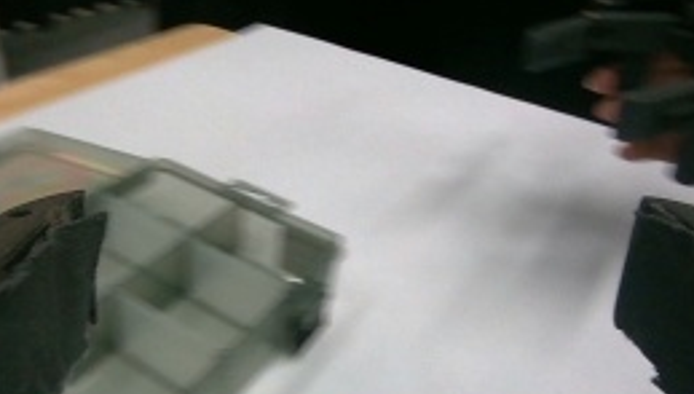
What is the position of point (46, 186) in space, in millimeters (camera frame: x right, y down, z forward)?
(-197, -7, 367)

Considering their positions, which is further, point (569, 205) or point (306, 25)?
point (306, 25)

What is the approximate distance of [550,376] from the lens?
0.985 ft

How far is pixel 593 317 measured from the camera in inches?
13.46

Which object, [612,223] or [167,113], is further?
[167,113]

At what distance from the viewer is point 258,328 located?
25.0cm

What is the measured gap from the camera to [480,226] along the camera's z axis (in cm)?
40.2

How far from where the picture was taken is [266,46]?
2.084 ft

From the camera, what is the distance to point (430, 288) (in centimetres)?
34.3

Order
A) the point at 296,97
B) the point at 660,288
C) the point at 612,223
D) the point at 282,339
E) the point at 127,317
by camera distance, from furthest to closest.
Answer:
the point at 296,97
the point at 612,223
the point at 282,339
the point at 127,317
the point at 660,288

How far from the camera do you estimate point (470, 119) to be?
0.544 metres

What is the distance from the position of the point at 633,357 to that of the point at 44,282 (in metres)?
0.320

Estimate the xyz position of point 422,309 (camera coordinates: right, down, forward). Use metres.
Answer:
(0.041, 0.062, 0.327)

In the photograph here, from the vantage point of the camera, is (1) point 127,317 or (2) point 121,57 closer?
(1) point 127,317

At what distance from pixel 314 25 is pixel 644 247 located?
3.366 feet

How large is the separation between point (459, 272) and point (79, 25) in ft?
6.932

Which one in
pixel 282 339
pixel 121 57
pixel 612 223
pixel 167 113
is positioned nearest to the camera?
pixel 282 339

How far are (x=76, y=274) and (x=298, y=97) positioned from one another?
0.464 meters

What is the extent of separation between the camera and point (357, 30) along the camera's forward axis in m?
0.993

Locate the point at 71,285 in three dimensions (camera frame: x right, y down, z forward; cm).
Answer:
(-4.0, 1.3, 8.1)

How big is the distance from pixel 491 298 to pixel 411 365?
0.076 m

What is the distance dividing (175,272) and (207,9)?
1115 mm

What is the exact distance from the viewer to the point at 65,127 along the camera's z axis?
0.443 metres
